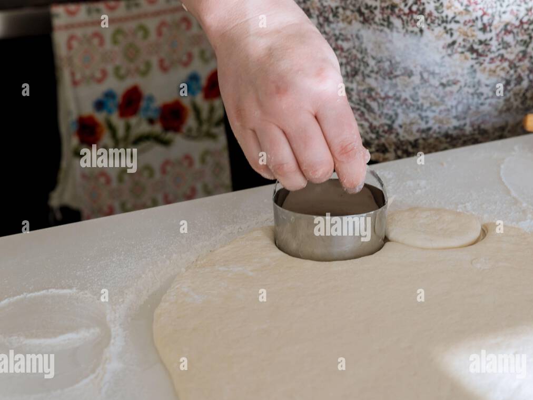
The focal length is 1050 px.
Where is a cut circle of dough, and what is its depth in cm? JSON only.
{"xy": [433, 228], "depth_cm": 86.4}
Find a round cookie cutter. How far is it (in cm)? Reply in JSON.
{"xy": [331, 225], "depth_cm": 80.8}
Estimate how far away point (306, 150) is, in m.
0.778
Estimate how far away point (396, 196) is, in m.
0.938
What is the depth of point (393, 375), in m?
0.702
